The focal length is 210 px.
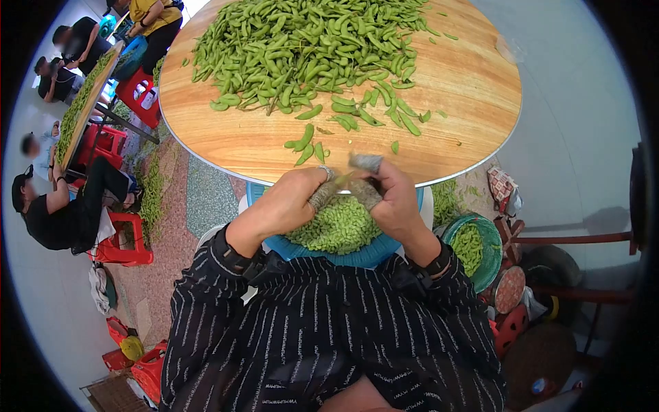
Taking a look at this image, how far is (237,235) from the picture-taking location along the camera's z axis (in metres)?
0.229

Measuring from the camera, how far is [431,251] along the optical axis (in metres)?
0.240

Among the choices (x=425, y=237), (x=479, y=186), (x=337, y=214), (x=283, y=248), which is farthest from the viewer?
(x=479, y=186)

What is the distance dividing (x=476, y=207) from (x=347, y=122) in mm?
1081

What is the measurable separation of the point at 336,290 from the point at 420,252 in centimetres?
12.8

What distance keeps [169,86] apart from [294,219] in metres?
0.530

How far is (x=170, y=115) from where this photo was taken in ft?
1.212

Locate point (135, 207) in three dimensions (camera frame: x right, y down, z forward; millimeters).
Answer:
(-1327, 71, 1010)

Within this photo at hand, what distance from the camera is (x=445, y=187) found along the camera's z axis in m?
1.024

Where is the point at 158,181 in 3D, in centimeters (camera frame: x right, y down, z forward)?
(-120.7, -11.1, 116.2)

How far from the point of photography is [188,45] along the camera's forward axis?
0.407m

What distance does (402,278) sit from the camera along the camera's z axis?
0.245m

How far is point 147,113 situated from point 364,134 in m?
2.038

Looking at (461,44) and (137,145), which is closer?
(461,44)

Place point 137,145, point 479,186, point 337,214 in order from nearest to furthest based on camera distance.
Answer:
point 337,214 → point 479,186 → point 137,145

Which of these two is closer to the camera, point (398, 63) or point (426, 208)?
point (398, 63)

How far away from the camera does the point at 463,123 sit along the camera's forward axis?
317mm

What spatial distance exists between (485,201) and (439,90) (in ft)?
3.301

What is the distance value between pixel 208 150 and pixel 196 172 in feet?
3.256

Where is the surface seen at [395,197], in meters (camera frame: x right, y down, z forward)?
(0.076, 0.000, 0.223)

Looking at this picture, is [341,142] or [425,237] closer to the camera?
[425,237]

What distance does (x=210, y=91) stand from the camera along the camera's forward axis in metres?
0.362

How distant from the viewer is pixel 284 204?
0.736 ft
